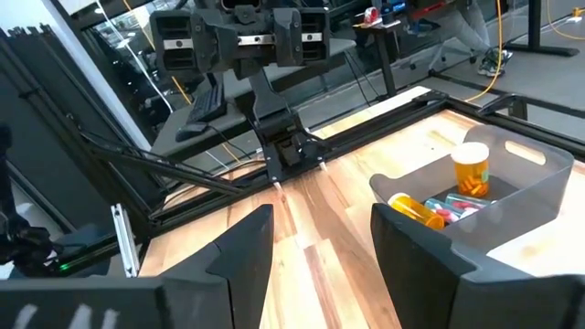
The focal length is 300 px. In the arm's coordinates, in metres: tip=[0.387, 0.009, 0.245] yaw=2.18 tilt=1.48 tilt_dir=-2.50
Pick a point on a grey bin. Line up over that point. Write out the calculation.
Grey bin: at (521, 200)
Where the gripper would land: below the image
Offset right in the image ≈ 0.173 m
Offset up in the image ≈ 0.172 m
Image right, in the arm's axes = (cos(yaw), sin(yaw)) = (cos(2.18), sin(2.18)) = (-0.572, 0.820)
Image up, in the arm's axes = (-sin(yaw), cos(yaw)) = (-0.820, -0.572)
Move = offset right · image right + offset up · image up = 0.173 · (-0.572, 0.820) + 0.172 · (-0.820, -0.572) = (-0.240, 0.043) m
Target = tip + move = (0.387, 0.009) + (-0.240, 0.043) = (0.147, 0.052) m
Distance to move = √((-0.240)² + 0.043²) = 0.244 m
Lined up before moving (within 0.02 m)? 0.244 ≥ 0.02, so no
